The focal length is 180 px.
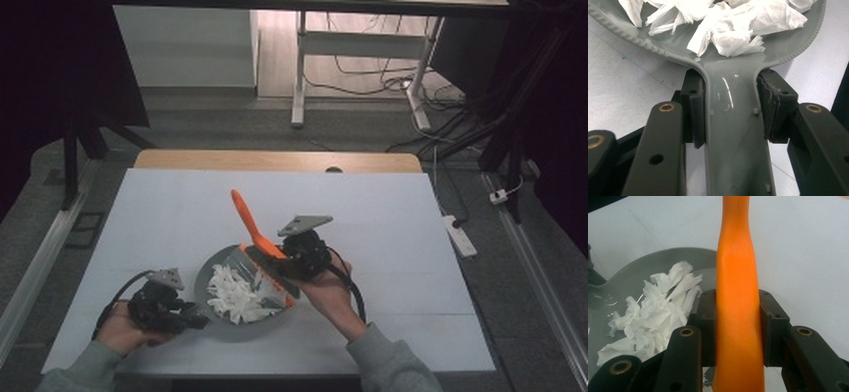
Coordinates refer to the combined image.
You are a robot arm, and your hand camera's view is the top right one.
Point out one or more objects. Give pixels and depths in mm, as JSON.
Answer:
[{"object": "scraps", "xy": [729, 24], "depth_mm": 114}]

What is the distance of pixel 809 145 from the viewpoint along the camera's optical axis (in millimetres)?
64

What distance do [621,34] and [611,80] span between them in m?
0.037

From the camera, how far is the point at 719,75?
0.330ft

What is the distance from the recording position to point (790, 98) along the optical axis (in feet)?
0.266

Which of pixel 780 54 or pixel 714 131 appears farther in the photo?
pixel 780 54

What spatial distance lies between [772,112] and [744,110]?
0.049ft

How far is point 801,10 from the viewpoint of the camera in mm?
133

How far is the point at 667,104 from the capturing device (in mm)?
80

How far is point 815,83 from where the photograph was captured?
0.514 ft

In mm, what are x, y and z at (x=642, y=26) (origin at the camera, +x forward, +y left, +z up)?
(109, 47, 44)

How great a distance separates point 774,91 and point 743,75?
0.89 inches

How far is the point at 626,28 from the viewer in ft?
0.303

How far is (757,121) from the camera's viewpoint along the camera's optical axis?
91 mm

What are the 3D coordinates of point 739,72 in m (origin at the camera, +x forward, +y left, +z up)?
(0.103, -0.012, 0.015)

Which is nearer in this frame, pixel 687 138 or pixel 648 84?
pixel 687 138

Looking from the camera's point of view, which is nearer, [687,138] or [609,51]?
[687,138]

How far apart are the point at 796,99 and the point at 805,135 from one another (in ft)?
0.064
